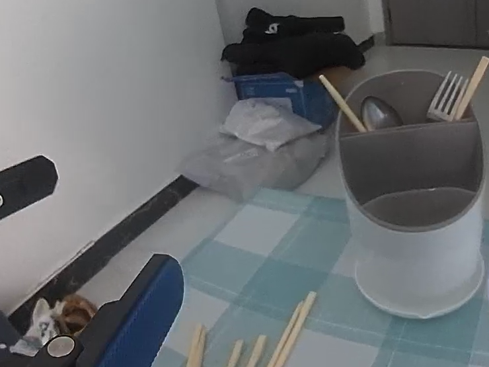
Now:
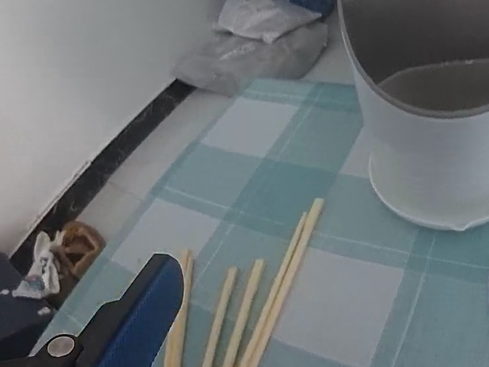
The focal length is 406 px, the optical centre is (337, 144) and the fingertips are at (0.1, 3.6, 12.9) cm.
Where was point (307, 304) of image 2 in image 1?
out of view
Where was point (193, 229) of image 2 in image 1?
[206, 308]
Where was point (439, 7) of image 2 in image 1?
[413, 146]
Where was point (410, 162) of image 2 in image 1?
[386, 265]
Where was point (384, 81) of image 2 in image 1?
[367, 203]
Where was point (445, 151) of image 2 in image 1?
[413, 256]
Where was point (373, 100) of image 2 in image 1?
[358, 217]
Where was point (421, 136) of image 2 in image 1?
[395, 245]
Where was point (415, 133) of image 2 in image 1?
[391, 243]
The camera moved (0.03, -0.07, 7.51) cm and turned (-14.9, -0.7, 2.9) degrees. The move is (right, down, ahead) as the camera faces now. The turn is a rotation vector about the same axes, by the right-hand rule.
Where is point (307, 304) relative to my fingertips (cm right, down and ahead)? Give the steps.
Match in image 1: out of view, so can't triangulate
Depth ≈ 23.8 cm
Right of the camera ≈ -1.8 cm
Down from the camera ≈ 9.9 cm
From the fingertips = (right, down, depth) − fingertips = (-1.8, 9.9, 23.8) − (0.1, 3.6, 12.9) = (-1.9, 6.3, 10.9) cm
Between the fingers? no
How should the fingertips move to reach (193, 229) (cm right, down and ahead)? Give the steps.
Match in image 1: (206, 308)
Lens distortion: too large to triangulate
Depth ≈ 29.8 cm
Right of the camera ≈ -11.2 cm
Down from the camera ≈ 6.6 cm
From the fingertips = (right, down, depth) − fingertips = (-11.2, 6.6, 29.8) − (0.1, 3.6, 12.9) = (-11.3, 3.0, 16.9) cm
Between the fingers? no
